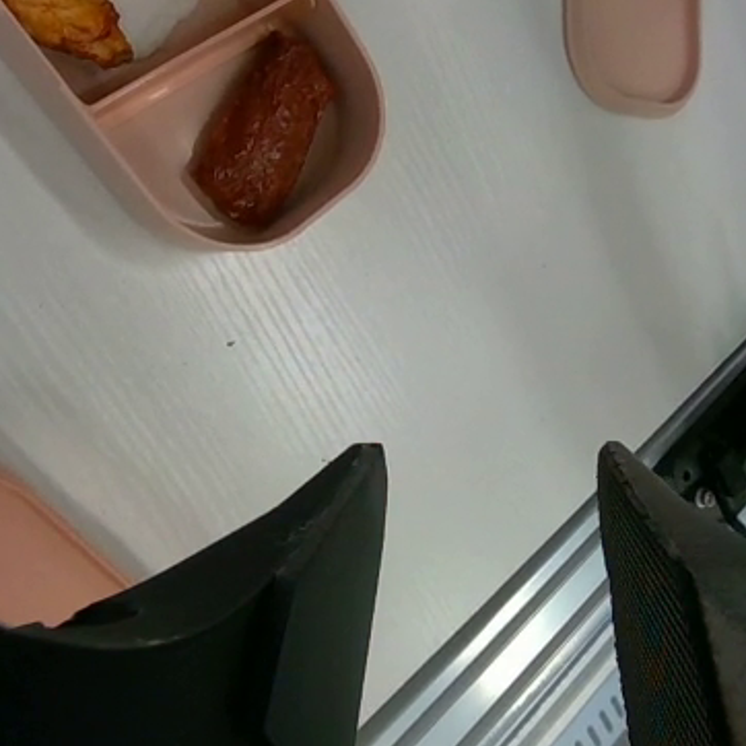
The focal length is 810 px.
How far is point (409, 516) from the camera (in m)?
0.381
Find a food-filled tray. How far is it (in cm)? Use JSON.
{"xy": [215, 91], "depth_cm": 30.9}
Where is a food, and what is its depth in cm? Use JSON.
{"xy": [248, 167], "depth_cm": 30.5}
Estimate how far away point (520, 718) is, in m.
0.428
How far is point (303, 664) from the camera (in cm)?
9.0
